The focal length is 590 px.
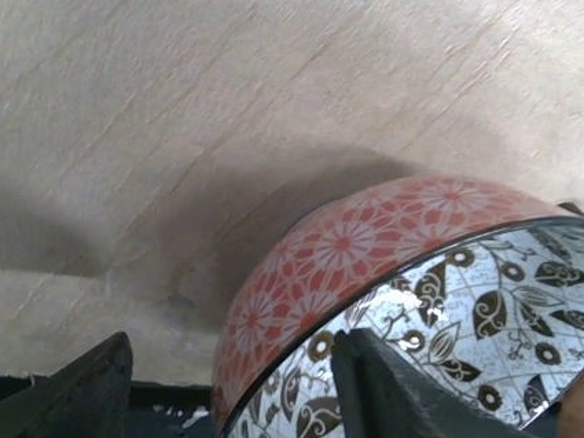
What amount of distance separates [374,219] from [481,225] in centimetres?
2.2

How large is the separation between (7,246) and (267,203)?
0.221 feet

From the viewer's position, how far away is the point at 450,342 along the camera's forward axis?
0.653ft

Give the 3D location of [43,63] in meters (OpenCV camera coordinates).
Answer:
(-0.050, -0.031, 0.117)

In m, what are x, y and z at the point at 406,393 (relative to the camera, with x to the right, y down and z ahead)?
(0.019, 0.029, 0.098)

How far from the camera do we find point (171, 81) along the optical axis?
130 mm

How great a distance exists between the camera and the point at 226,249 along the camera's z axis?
16.9cm

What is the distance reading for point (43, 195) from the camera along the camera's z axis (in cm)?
13.6

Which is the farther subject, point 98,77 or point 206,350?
point 206,350

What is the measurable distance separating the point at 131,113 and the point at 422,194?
6.6 cm

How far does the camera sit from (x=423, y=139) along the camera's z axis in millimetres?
172

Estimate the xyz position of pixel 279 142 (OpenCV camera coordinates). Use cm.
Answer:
(-0.3, -2.0, 15.2)

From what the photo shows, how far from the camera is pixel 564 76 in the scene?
6.98 inches

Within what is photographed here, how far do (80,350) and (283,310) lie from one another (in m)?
0.084

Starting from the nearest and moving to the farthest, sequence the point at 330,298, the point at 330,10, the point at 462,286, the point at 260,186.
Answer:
the point at 330,298 → the point at 330,10 → the point at 260,186 → the point at 462,286

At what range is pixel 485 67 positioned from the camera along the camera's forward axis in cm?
16.4

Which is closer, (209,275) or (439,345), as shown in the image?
(209,275)

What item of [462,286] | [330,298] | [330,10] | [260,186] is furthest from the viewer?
[462,286]

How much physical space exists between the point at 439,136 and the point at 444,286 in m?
0.051

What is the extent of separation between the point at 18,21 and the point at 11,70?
0.034 ft

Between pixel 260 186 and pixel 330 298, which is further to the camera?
pixel 260 186

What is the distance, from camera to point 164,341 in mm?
184

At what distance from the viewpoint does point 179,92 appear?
0.436ft
